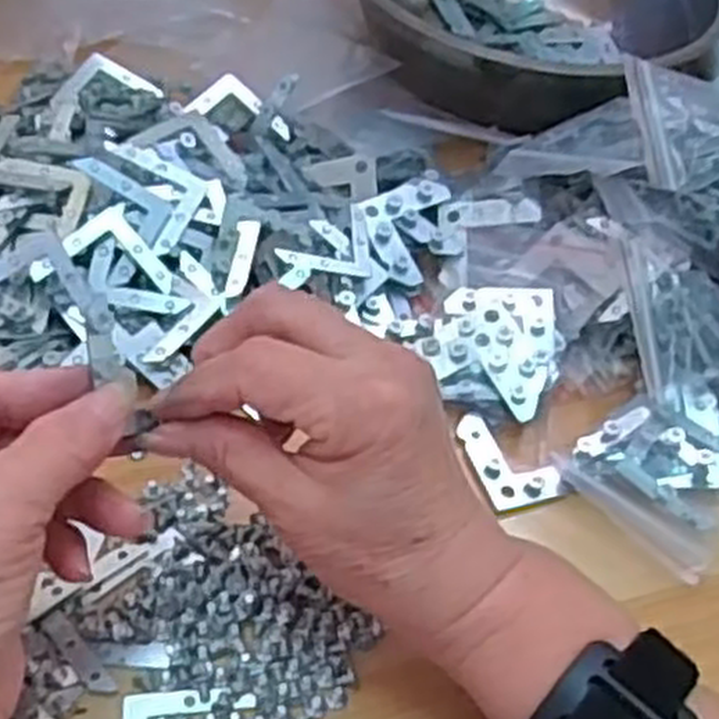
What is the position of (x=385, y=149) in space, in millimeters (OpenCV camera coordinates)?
(13, -103, 502)

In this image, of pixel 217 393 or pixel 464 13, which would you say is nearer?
pixel 217 393

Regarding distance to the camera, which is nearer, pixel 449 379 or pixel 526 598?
pixel 526 598

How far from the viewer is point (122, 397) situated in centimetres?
30.1

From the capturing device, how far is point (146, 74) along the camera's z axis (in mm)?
530

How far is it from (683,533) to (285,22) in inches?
14.32

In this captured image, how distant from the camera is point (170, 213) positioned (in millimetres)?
426

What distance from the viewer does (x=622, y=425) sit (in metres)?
0.402

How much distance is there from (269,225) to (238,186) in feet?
0.087

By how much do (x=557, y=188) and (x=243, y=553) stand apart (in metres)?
0.236

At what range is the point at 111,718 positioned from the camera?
12.49 inches

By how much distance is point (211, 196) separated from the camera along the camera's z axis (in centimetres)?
43.8

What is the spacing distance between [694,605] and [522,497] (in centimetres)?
7.4

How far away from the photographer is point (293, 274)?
0.429 m

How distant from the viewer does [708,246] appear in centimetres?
44.1

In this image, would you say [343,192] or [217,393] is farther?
[343,192]

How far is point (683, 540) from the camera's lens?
38.0 cm

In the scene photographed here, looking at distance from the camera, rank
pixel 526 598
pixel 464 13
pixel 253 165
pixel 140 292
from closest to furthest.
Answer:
pixel 526 598
pixel 140 292
pixel 253 165
pixel 464 13

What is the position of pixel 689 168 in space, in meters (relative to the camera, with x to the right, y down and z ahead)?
(0.134, -0.078, 0.417)

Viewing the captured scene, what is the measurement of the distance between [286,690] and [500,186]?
253mm

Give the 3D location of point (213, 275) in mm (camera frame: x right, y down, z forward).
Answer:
(-60, -35, 421)

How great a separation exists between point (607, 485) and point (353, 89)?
24.2cm

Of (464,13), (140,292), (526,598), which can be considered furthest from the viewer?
(464,13)
